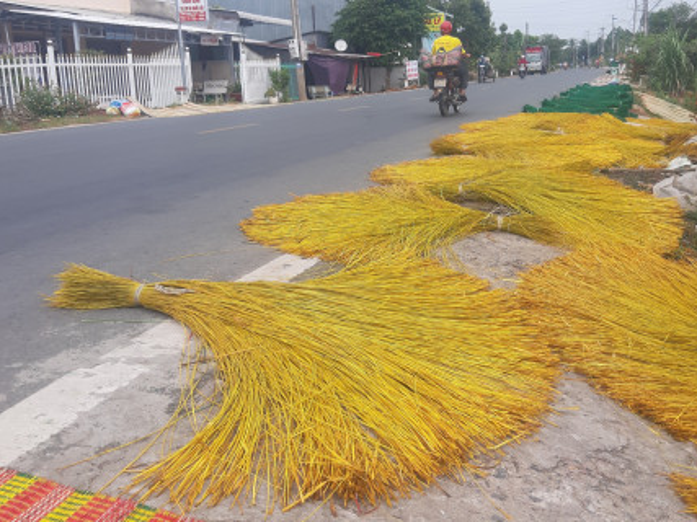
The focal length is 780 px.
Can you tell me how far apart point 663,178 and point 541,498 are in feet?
18.4

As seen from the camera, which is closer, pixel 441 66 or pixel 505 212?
pixel 505 212

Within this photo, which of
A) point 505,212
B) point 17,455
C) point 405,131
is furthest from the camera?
point 405,131

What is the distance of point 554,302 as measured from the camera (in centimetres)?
343

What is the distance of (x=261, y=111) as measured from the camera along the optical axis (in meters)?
19.9

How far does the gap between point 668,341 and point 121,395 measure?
2102 millimetres

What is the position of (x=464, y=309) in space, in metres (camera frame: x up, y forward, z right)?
(-0.20, 3.28, 0.49)

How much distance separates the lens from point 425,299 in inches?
132

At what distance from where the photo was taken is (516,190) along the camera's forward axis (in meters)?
5.37

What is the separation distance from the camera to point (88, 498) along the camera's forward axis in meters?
2.11

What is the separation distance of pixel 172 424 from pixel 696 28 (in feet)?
90.9

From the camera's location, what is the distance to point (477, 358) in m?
2.78

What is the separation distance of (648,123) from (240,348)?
975 centimetres

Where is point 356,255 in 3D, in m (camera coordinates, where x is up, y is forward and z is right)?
(0.03, 4.25, 0.05)

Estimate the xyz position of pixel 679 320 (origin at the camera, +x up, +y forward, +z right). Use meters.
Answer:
(-0.25, 3.24, 1.41)

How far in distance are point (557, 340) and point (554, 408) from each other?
539 millimetres

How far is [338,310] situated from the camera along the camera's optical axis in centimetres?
320

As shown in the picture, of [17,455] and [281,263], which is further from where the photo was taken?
[281,263]

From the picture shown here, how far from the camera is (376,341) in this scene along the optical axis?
9.43ft

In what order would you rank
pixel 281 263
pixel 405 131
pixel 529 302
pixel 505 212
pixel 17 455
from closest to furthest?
pixel 17 455
pixel 529 302
pixel 281 263
pixel 505 212
pixel 405 131

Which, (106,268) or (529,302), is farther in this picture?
(106,268)

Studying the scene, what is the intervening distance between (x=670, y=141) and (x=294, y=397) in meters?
8.18

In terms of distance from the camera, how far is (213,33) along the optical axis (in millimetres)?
28215
